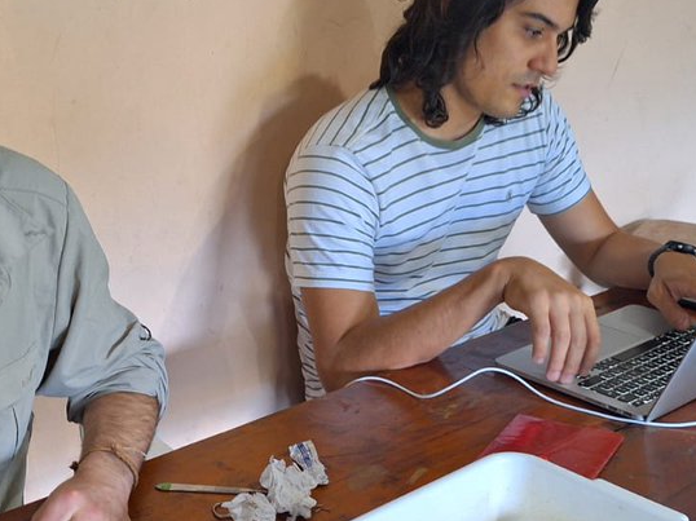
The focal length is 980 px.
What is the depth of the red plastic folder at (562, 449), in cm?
123.5
